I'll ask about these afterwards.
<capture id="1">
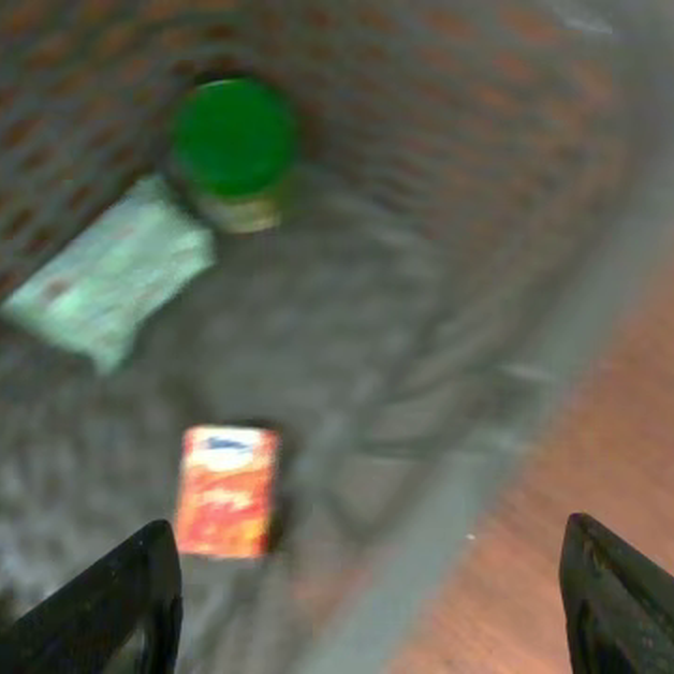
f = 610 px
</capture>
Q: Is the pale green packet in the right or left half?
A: Left.
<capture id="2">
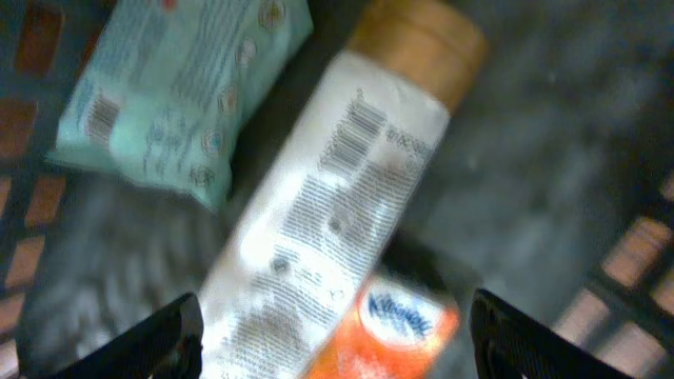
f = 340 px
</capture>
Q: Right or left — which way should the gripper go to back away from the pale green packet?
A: Right.
